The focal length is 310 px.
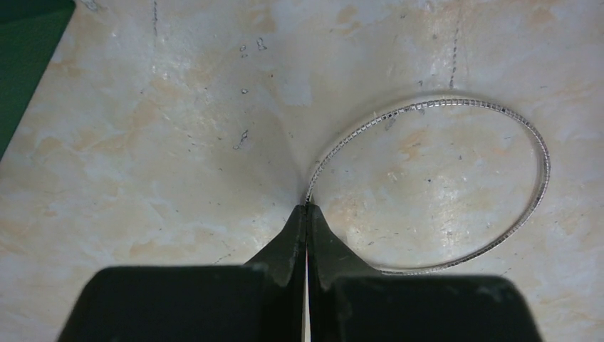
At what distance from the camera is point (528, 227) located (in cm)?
15.8

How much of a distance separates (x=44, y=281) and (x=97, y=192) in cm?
9.8

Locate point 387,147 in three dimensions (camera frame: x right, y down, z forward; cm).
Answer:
(3.4, -1.0, 13.2)

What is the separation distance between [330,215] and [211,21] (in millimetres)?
100

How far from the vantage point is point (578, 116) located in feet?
0.401

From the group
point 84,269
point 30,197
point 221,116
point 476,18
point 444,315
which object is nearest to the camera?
point 444,315

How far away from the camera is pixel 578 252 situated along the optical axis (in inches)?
6.64

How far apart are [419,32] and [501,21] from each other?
0.089 feet

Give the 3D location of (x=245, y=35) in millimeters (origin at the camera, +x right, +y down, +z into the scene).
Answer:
(-22, -47, 107)

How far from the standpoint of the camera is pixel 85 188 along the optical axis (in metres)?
0.148

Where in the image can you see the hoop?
(456, 102)

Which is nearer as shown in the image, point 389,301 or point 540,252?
point 389,301

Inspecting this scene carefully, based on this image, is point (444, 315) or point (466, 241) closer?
point (444, 315)

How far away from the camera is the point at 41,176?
144 millimetres

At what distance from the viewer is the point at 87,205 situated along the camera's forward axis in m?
0.155

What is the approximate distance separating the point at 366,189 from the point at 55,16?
0.433 ft

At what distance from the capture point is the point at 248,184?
5.71 inches

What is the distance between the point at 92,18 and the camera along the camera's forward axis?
10.5 centimetres
